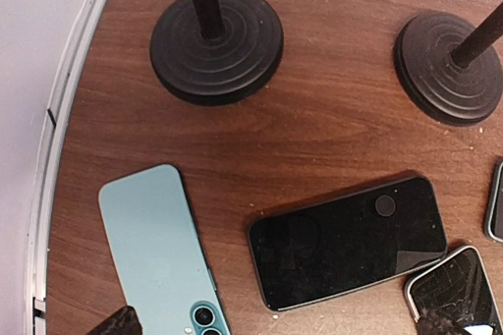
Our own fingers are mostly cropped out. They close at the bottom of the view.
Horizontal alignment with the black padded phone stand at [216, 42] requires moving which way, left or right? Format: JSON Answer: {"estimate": "left"}
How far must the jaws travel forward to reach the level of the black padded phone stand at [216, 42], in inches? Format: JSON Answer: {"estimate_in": 7.8}
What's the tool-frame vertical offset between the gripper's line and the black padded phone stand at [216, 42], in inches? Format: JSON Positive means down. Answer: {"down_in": -2.7}
